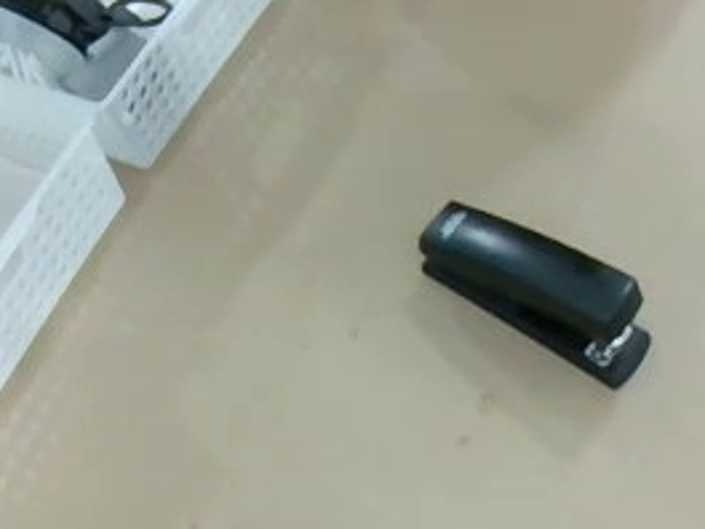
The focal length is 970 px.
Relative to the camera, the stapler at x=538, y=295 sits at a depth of 42.8 cm.
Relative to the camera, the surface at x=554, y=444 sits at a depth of 43.7 cm.
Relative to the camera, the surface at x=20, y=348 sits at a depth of 51.8 cm.
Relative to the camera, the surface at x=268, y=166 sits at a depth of 55.5 cm.
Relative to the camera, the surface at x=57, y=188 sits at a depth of 49.3 cm.
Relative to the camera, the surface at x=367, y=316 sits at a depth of 49.1 cm.
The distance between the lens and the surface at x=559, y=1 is 57.7 cm.
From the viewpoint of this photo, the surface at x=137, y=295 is 52.9 cm away.
